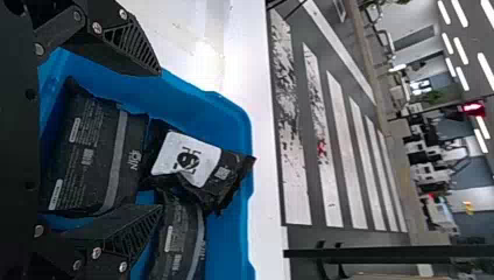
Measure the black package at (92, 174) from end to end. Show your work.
True size: about 11.3 cm
Opposite edges: (83, 215), (109, 101)
Size in pixels = sqrt((109 - 83)^2 + (215 - 101)^2) = 117 px
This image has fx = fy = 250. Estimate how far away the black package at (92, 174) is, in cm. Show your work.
Distance = focal length * true size / size in pixels = 250 * 11.3 / 117 = 24.1 cm
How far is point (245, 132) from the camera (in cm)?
35.4
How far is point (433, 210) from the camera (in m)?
7.252
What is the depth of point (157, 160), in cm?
27.4
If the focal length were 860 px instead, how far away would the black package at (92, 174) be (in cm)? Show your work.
Distance = focal length * true size / size in pixels = 860 * 11.3 / 117 = 83.1 cm
